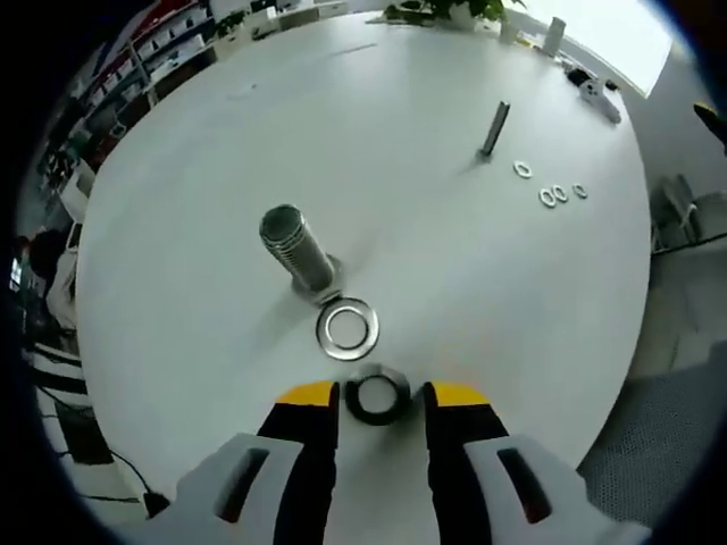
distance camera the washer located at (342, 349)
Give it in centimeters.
Maybe 13.1 centimeters.
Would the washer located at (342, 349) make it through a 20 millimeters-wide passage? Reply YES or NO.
NO
